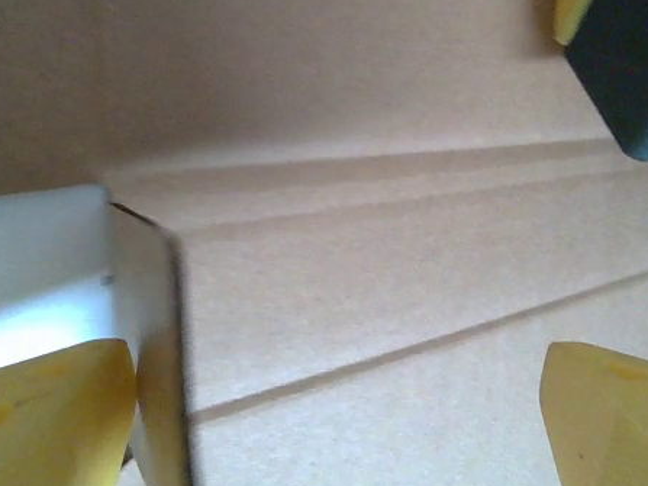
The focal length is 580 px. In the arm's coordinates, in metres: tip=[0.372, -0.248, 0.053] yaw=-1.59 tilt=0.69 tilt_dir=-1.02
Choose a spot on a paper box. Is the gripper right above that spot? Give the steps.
Paper box: at (419, 289)
Spot straight below the gripper: (228, 295)
Gap right in the image ≈ 0.057 m
Gap up in the image ≈ -0.010 m
Image right, in the arm's axes = (cos(yaw), sin(yaw)) = (cos(-1.59), sin(-1.59)) = (-0.019, -1.000)
Image up, in the arm's axes = (-sin(yaw), cos(yaw)) = (1.000, -0.019)
Move = gap right × image right + gap up × image up = 0.057 × (-0.019, -1.000) + (-0.010) × (1.000, -0.019) = (-0.011, -0.057) m
Goal = tip + move = (0.372, -0.248) + (-0.011, -0.057) = (0.361, -0.305) m
Distance to move = √((-0.011)² + (-0.057)²) = 0.058 m
Lined up (within 0.02 m)? 0.058 ≥ 0.02, so no
